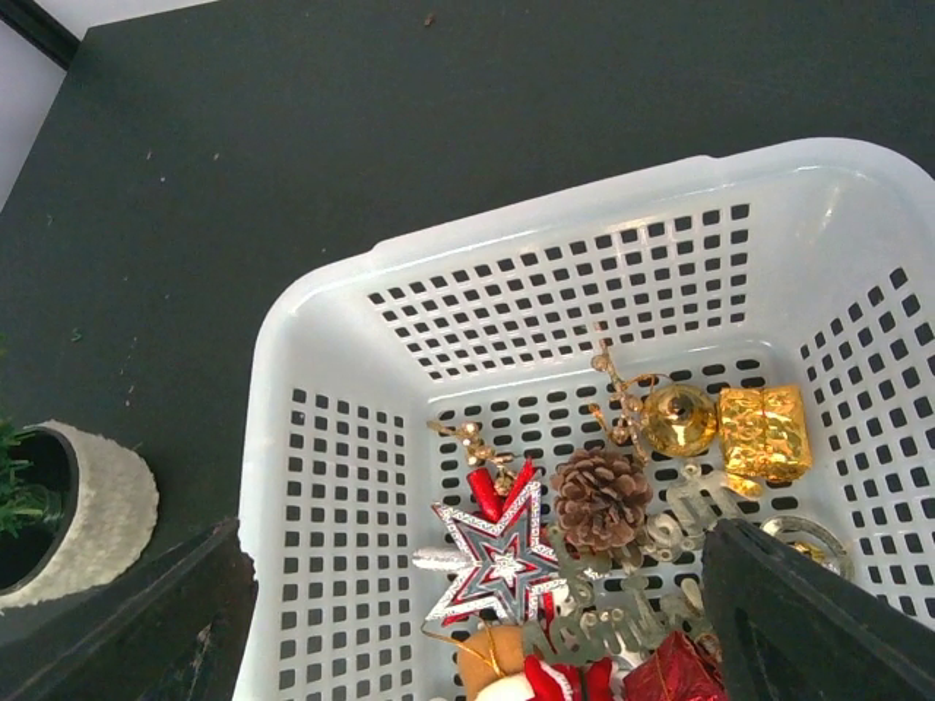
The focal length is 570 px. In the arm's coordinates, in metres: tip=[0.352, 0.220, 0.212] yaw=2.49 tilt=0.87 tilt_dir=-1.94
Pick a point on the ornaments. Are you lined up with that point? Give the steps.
Ornaments: at (482, 643)
Spot straight below the gripper: (607, 566)
Gap right in the picture ≈ -0.059 m
Gap up in the picture ≈ -0.033 m
Picture right, in the arm's axes = (cos(yaw), sin(yaw)) = (cos(2.49), sin(2.49)) = (-0.795, 0.606)
Picture up, in the arm's axes = (-sin(yaw), cos(yaw)) = (-0.606, -0.795)
Move = gap right * picture right + gap up * picture up = -0.059 * (-0.795, 0.606) + (-0.033) * (-0.606, -0.795) = (0.067, -0.010) m
New position = tip + move = (0.352, 0.220) + (0.067, -0.010) = (0.419, 0.210) m
Length of the move = sqrt(0.067^2 + (-0.010)^2) = 0.068 m
Lined up (within 0.02 m)? 0.068 >= 0.02, so no
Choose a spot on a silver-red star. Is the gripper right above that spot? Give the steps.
Silver-red star: at (504, 562)
Spot straight below the gripper: (607, 566)
Gap right in the picture ≈ -0.050 m
Gap up in the picture ≈ 0.002 m
Picture right, in the arm's axes = (cos(yaw), sin(yaw)) = (cos(2.49), sin(2.49)) = (-0.795, 0.606)
Picture up, in the arm's axes = (-sin(yaw), cos(yaw)) = (-0.606, -0.795)
Move = gap right * picture right + gap up * picture up = -0.050 * (-0.795, 0.606) + 0.002 * (-0.606, -0.795) = (0.039, -0.032) m
New position = tip + move = (0.352, 0.220) + (0.039, -0.032) = (0.391, 0.188) m
Length of the move = sqrt(0.039^2 + (-0.032)^2) = 0.050 m
Lined up (within 0.02 m)? 0.050 >= 0.02, so no
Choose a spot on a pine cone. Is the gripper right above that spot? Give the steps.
Pine cone: at (599, 497)
Spot straight below the gripper: (607, 566)
Gap right in the picture ≈ 0.002 m
Gap up in the picture ≈ 0.028 m
Picture right, in the arm's axes = (cos(yaw), sin(yaw)) = (cos(2.49), sin(2.49)) = (-0.795, 0.606)
Picture up, in the arm's axes = (-sin(yaw), cos(yaw)) = (-0.606, -0.795)
Move = gap right * picture right + gap up * picture up = 0.002 * (-0.795, 0.606) + 0.028 * (-0.606, -0.795) = (-0.019, -0.021) m
New position = tip + move = (0.352, 0.220) + (-0.019, -0.021) = (0.333, 0.199) m
Length of the move = sqrt((-0.019)^2 + (-0.021)^2) = 0.028 m
Lined up (within 0.02 m)? 0.028 >= 0.02, so no
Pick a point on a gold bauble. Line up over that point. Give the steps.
Gold bauble: at (681, 418)
Spot straight below the gripper: (607, 566)
Gap right in the picture ≈ 0.040 m
Gap up in the picture ≈ 0.061 m
Picture right, in the arm's axes = (cos(yaw), sin(yaw)) = (cos(2.49), sin(2.49)) = (-0.795, 0.606)
Picture up, in the arm's axes = (-sin(yaw), cos(yaw)) = (-0.606, -0.795)
Move = gap right * picture right + gap up * picture up = 0.040 * (-0.795, 0.606) + 0.061 * (-0.606, -0.795) = (-0.069, -0.024) m
New position = tip + move = (0.352, 0.220) + (-0.069, -0.024) = (0.283, 0.196) m
Length of the move = sqrt((-0.069)^2 + (-0.024)^2) = 0.073 m
Lined up already (within 0.02 m)? 0.073 >= 0.02, so no
